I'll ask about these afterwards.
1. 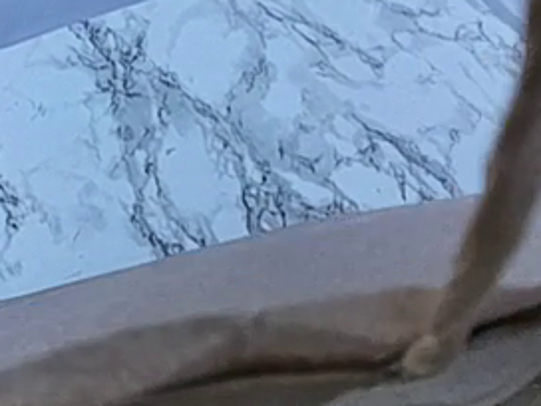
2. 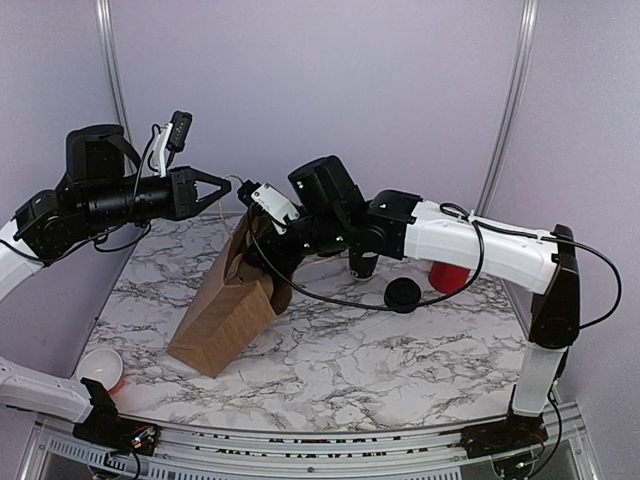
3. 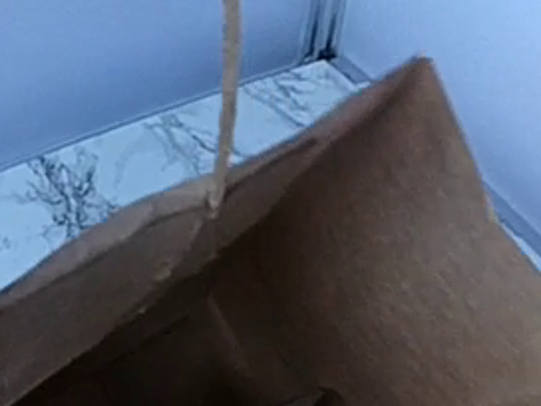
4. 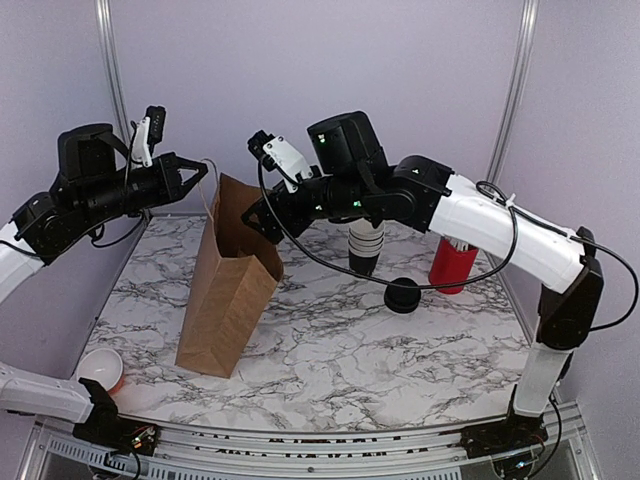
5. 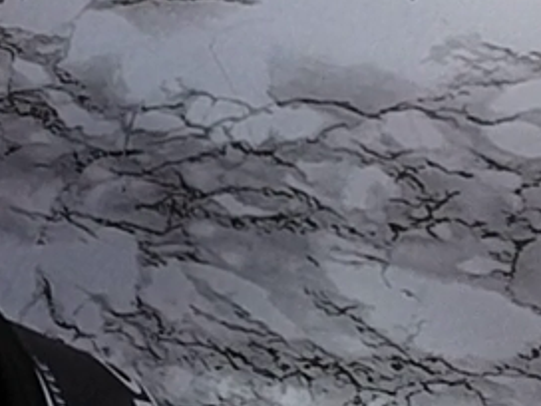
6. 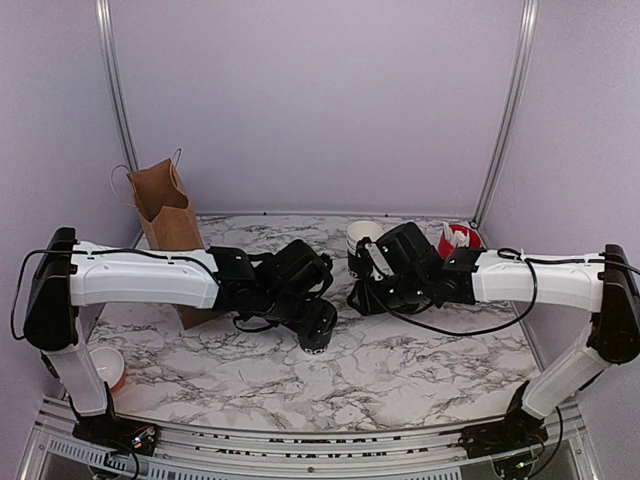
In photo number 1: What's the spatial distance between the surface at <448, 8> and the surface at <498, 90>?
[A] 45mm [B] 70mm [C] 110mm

C

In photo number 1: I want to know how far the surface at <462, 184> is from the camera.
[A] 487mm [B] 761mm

A

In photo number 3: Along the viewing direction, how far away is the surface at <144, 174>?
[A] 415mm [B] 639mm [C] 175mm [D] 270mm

B

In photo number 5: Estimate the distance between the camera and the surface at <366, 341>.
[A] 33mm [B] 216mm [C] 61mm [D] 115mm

B

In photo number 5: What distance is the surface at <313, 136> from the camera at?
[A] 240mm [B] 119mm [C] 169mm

A

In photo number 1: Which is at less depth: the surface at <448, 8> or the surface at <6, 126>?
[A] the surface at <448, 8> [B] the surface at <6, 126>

B

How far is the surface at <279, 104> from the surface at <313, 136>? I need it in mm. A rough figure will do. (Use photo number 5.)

18mm

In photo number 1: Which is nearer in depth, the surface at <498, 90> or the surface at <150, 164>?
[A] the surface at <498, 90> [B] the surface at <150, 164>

B

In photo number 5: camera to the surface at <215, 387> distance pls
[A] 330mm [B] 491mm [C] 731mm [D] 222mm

D

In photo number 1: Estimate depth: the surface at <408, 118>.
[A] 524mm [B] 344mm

A

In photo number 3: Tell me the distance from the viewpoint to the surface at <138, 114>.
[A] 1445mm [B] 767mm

B

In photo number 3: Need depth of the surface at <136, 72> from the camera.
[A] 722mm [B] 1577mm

A

